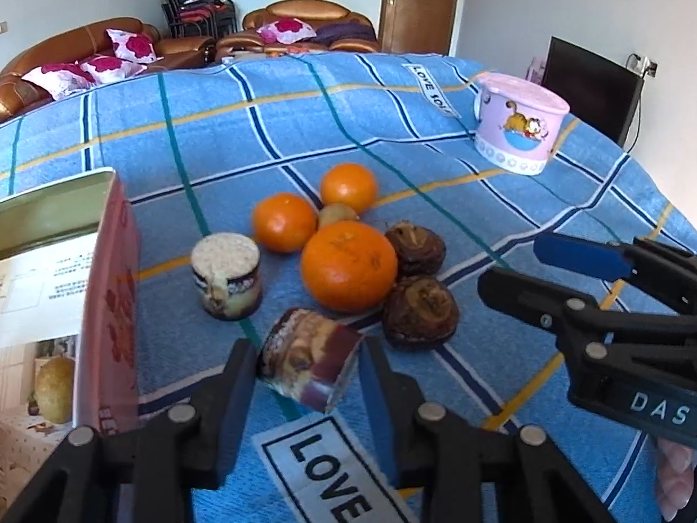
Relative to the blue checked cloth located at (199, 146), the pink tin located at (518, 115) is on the right in the image.
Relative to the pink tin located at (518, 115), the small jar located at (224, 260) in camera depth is closer.
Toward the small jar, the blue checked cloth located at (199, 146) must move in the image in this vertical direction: down.
